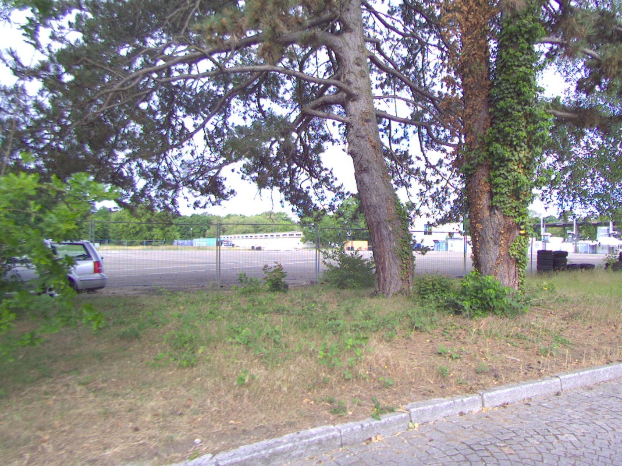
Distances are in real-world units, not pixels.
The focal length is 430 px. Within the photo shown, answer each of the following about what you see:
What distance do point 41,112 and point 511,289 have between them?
786 centimetres

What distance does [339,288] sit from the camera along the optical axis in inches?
445

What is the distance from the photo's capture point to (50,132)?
6.71 metres

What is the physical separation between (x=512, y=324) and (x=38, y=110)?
7599 mm

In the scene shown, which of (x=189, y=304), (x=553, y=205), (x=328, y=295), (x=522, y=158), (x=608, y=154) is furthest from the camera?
(x=553, y=205)

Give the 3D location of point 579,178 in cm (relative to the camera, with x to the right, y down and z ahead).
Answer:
(942, -185, 1461)

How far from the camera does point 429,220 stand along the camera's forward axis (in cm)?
1576

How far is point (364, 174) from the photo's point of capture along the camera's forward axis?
359 inches

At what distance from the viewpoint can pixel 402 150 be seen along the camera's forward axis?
13661 millimetres

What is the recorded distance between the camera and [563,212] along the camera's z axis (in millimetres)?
15299

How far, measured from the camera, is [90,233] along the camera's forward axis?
41.5ft

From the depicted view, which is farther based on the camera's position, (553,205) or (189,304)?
(553,205)

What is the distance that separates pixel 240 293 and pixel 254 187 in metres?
4.89

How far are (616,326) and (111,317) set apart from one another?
322 inches

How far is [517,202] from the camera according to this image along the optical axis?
282 inches

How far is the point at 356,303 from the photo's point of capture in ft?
25.5

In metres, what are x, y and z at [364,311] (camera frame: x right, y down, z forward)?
(0.85, 1.18, 6.70)

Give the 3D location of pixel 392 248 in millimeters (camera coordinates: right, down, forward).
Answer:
(1689, 318, 8776)

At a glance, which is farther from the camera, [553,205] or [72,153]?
[553,205]

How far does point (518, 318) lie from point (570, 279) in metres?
7.06

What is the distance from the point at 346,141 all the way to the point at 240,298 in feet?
13.0

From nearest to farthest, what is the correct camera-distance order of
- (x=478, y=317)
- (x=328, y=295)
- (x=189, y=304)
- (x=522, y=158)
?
1. (x=478, y=317)
2. (x=522, y=158)
3. (x=189, y=304)
4. (x=328, y=295)

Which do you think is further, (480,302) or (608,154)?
(608,154)
